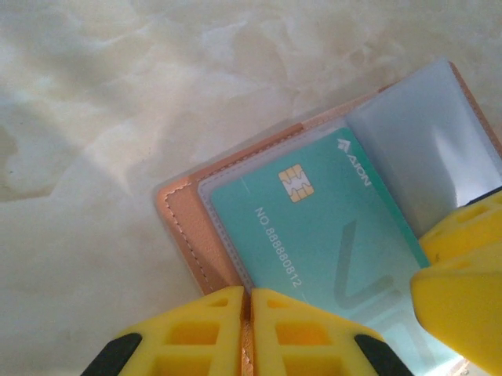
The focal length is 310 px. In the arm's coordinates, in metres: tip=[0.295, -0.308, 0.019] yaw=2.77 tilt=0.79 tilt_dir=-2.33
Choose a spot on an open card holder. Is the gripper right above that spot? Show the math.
Open card holder: at (182, 227)
Going straight down, the gripper lands at: (242, 301)
Error right in the image ≈ -0.020 m
Error up in the image ≈ 0.022 m
Image right, in the arm's axes = (cos(yaw), sin(yaw)) = (cos(2.77), sin(2.77)) = (-0.932, 0.363)
Image up, in the arm's axes = (-sin(yaw), cos(yaw)) = (-0.363, -0.932)
Move = error right × image right + error up × image up = -0.020 × (-0.932, 0.363) + 0.022 × (-0.363, -0.932) = (0.011, -0.028) m
Goal = tip + move = (0.295, -0.308) + (0.011, -0.028) = (0.306, -0.336) m
Length of the move = √(0.011² + (-0.028)²) = 0.030 m
Lined up (within 0.02 m)? 0.030 ≥ 0.02, so no
